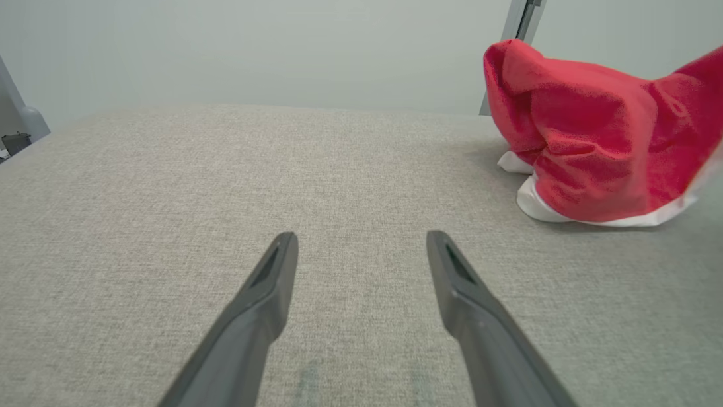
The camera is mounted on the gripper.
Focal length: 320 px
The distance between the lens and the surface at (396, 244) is 20 cm.
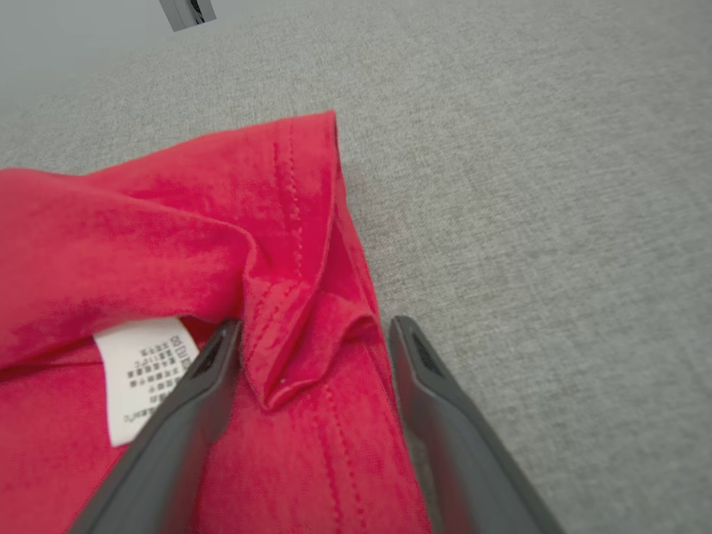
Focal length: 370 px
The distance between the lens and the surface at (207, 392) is 7 cm.
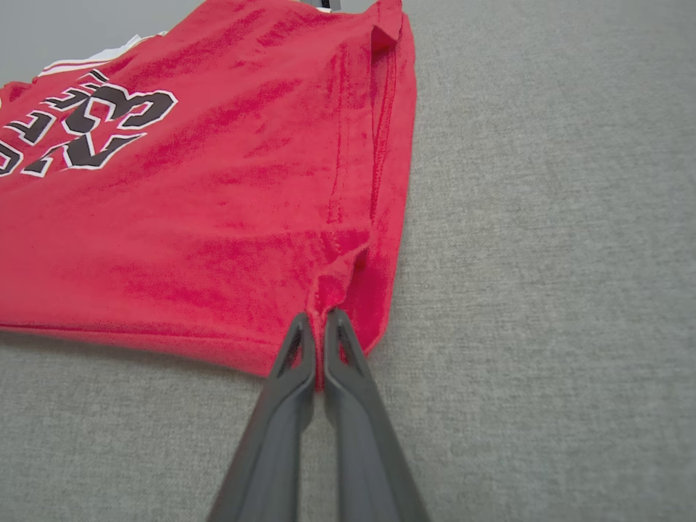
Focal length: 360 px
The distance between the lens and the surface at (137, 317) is 13 cm.
